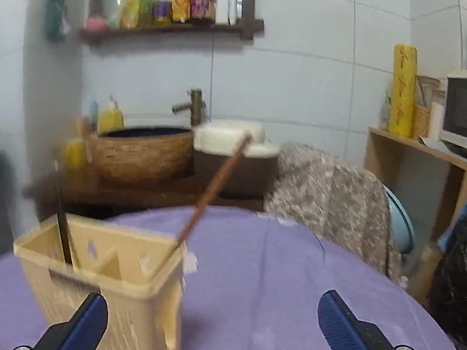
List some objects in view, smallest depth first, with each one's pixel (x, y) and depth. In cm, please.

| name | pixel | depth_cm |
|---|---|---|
| brown wooden chopstick | [223, 174] | 21.6 |
| brown wicker basket | [131, 155] | 78.1 |
| yellow cylindrical box | [400, 119] | 85.6 |
| yellow soap bottle | [111, 119] | 109.1 |

